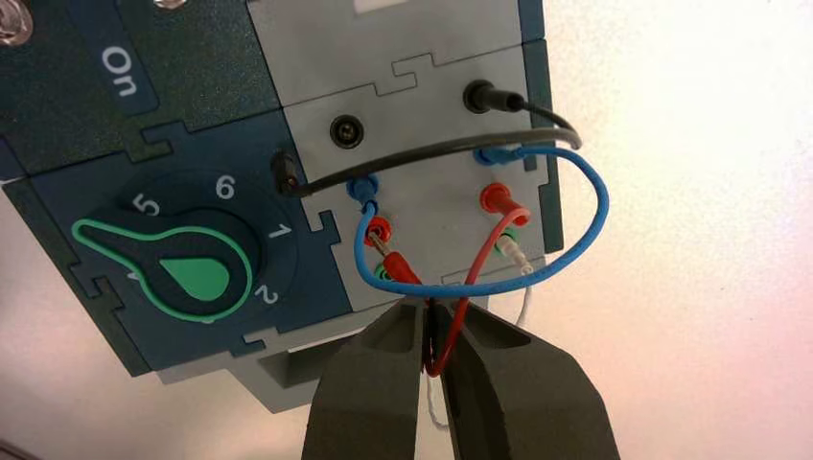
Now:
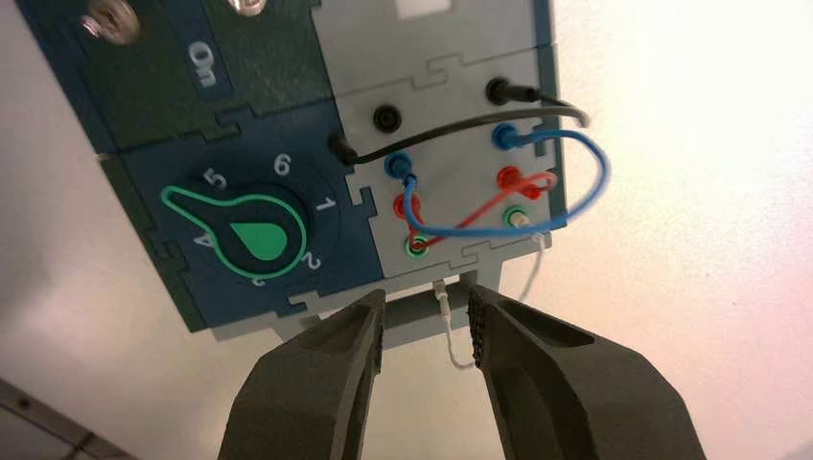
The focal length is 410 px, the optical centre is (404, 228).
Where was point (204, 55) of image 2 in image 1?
[121, 62]
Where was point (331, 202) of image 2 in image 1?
[286, 229]
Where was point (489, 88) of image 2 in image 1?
[467, 93]
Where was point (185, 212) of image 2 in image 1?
[103, 248]
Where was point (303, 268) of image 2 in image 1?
[256, 304]
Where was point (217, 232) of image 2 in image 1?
[144, 270]
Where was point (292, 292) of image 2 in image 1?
[248, 330]
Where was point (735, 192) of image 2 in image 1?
[754, 198]
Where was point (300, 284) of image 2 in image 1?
[256, 320]
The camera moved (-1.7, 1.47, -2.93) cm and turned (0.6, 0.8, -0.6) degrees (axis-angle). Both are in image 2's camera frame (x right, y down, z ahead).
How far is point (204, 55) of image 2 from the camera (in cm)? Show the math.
Same point in image 1: (121, 62)
Lens distortion: small
With the camera's turn undone = (121, 62) rotated by (-0.6, -0.8, 0.6) degrees = (115, 62)
Parallax in x = 115 − 204 = -89 px
Pixels from centre = 115 − 404 = -289 px
Depth = (focal length × move right − pixels from centre × move ahead) / parallax = (410 × (-1.7) − (-289) × (-2.93)) / (-89) = (-697 − 846.77) / (-89) = -1543.77 / (-89) = 17.3 cm
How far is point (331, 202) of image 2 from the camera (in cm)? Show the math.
Same point in image 1: (286, 229)
Lens distortion: small
With the camera's turn undone = (286, 229) rotated by (-0.6, -0.8, 0.6) degrees = (280, 232)
Parallax in x = 280 − 331 = -51 px
Pixels from centre = 280 − 404 = -124 px
Depth = (focal length × move right − pixels from centre × move ahead) / parallax = (410 × (-1.7) − (-124) × (-2.93)) / (-51) = (-697 − 363.32) / (-51) = -1060.32 / (-51) = 20.8 cm
